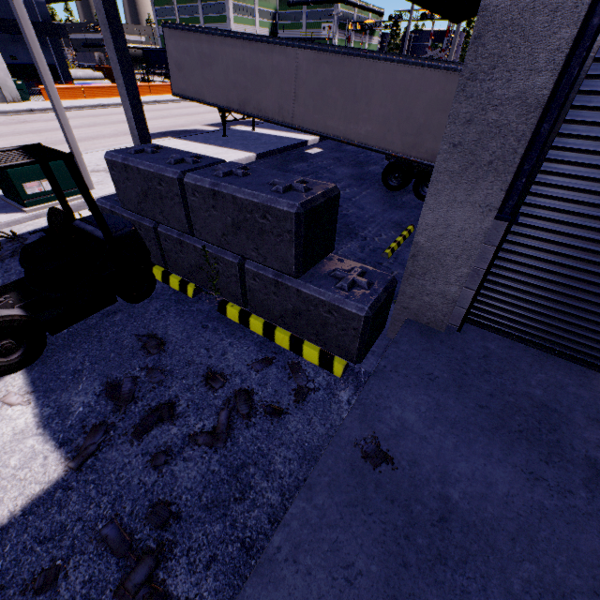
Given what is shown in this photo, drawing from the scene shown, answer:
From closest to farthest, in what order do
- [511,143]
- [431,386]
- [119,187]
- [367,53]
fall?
1. [511,143]
2. [431,386]
3. [119,187]
4. [367,53]

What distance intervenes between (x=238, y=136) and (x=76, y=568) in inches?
656

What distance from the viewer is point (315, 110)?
11.8 metres

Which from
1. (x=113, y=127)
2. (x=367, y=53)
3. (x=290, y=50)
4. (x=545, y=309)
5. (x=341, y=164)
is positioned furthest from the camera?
(x=113, y=127)

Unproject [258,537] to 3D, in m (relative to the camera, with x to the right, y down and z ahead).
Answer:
(-0.34, 1.96, 2.48)

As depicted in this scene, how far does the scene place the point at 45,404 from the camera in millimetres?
3379

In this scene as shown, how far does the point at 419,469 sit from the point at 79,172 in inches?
190

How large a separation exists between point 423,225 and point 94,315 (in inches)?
189

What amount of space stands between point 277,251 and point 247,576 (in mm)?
3096

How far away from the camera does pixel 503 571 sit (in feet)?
6.76

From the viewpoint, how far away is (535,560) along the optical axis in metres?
2.11

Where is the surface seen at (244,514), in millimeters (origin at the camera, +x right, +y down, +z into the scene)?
(-485, 1862, 2607)

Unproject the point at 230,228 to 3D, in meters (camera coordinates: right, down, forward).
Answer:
(-0.94, -0.97, 4.06)

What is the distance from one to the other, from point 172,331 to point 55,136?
58.1 feet

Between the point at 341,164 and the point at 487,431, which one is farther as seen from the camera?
the point at 341,164

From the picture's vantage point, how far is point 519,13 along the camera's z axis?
2223 mm

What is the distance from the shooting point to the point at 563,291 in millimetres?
3262

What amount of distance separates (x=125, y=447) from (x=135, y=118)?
18.7 ft

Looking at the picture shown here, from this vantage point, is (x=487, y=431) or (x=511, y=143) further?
(x=487, y=431)

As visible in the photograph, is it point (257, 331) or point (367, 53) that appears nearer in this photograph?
point (257, 331)

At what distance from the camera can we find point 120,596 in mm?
2188

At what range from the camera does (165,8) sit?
68.9 metres

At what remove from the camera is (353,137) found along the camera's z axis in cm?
1144
